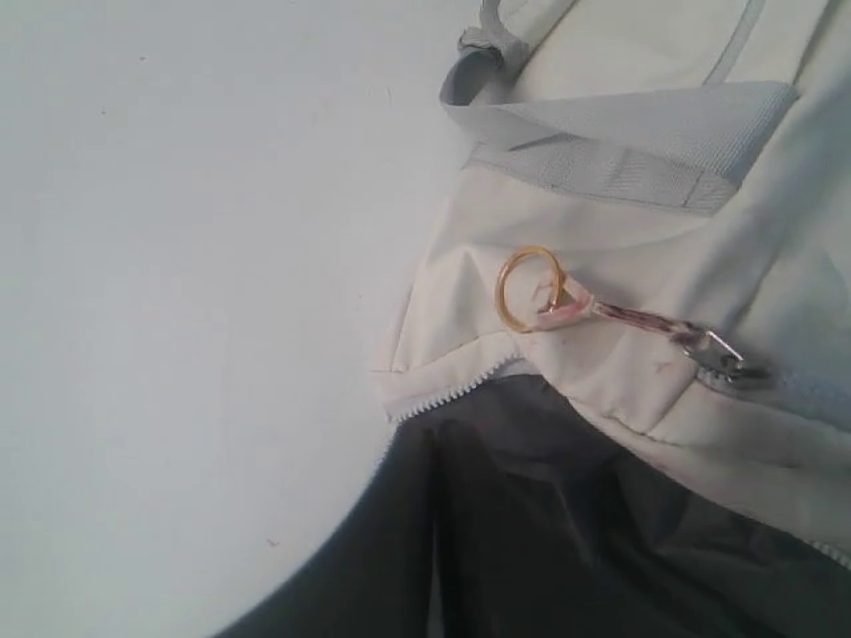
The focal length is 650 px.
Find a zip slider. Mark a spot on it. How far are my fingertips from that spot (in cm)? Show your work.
Where the fingertips would meet: pixel (432, 464), depth ≈ 12.0 cm
Zip slider: pixel (701, 346), depth ≈ 19.8 cm
Forward = object depth − fingertip depth = 19.8 − 12.0 = 7.8 cm
Right of the fingertips ≈ 8.2 cm
Down from the fingertips ≈ -1.5 cm
Distance = √(forward² + right² + down²) = √(7.8² + 8.2² + (-1.5)²) = 11.4 cm
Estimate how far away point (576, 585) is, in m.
0.069
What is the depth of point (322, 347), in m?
0.340
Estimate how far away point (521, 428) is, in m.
0.284
